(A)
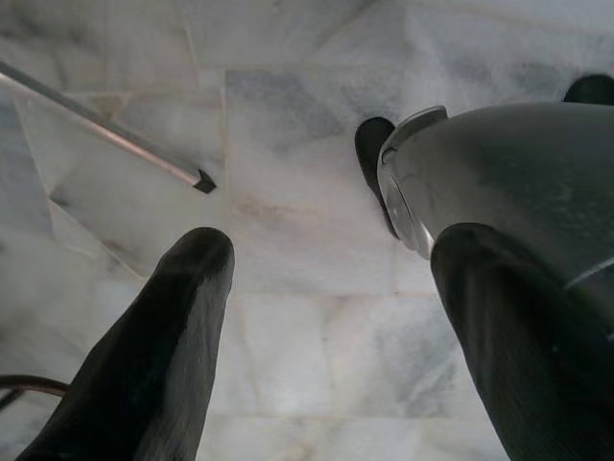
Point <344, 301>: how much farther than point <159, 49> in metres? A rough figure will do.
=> 0.09 metres
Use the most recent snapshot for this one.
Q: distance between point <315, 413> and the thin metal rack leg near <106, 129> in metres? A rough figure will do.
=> 0.58 metres
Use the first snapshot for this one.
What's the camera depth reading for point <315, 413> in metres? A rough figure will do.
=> 0.70 metres
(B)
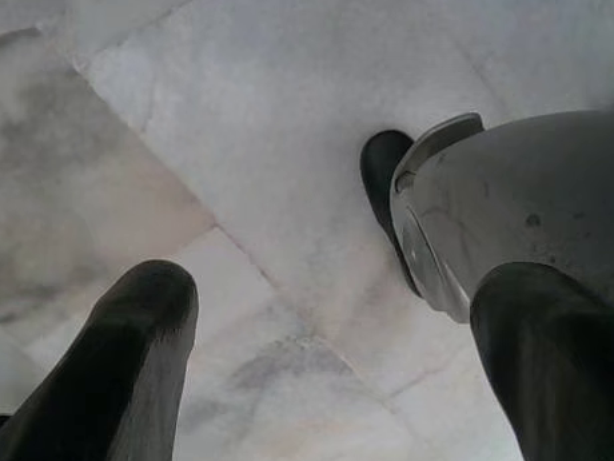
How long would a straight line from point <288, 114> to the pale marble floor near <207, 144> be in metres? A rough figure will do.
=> 0.09 metres
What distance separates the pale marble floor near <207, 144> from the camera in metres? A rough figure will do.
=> 0.58 metres
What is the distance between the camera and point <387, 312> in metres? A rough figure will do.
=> 0.61 metres
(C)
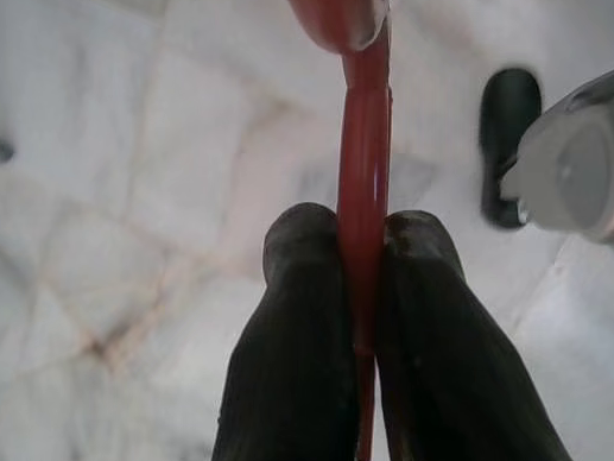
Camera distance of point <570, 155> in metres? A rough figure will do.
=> 0.27 metres
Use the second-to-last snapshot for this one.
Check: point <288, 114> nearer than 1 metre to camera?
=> Yes
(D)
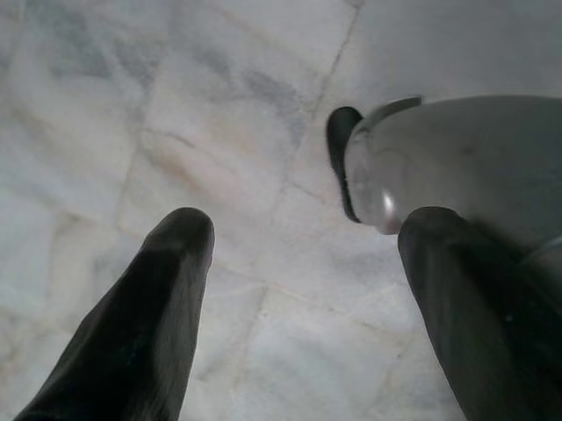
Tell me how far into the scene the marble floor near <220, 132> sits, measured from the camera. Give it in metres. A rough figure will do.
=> 0.58 metres
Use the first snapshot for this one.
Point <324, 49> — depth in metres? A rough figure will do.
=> 0.52 metres
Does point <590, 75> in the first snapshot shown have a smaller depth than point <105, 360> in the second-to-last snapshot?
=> Yes
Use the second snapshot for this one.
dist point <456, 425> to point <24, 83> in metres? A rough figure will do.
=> 0.62 metres
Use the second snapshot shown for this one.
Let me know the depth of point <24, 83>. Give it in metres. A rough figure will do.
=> 0.57 metres
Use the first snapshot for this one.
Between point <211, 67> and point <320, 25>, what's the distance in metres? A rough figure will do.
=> 0.16 metres
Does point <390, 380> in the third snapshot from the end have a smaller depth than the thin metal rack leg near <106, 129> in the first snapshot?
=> No
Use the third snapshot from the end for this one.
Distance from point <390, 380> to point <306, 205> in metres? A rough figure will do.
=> 0.23 metres
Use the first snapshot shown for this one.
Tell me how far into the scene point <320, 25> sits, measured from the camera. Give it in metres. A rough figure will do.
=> 0.51 metres
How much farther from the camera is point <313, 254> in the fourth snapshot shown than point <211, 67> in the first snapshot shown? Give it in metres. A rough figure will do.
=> 0.08 metres
